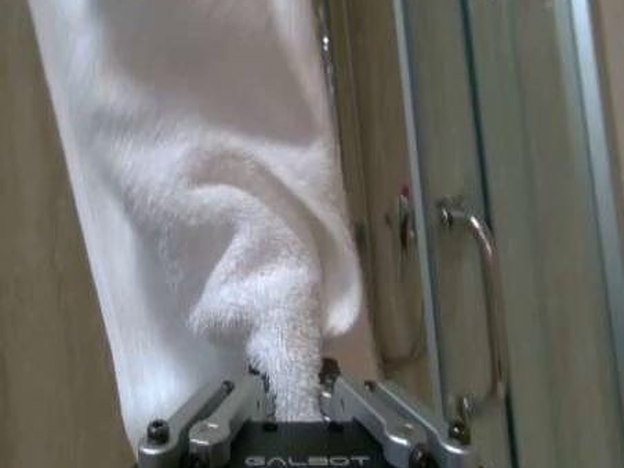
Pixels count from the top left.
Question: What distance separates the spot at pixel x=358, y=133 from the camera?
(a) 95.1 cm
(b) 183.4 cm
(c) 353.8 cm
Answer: (a) 95.1 cm

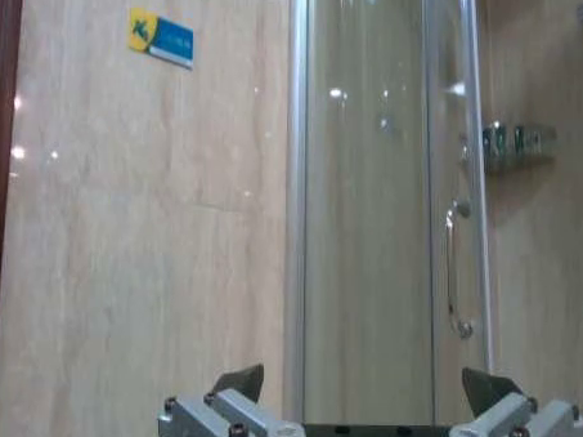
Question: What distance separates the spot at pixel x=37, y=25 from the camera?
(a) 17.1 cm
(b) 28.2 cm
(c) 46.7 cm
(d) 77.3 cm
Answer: (d) 77.3 cm

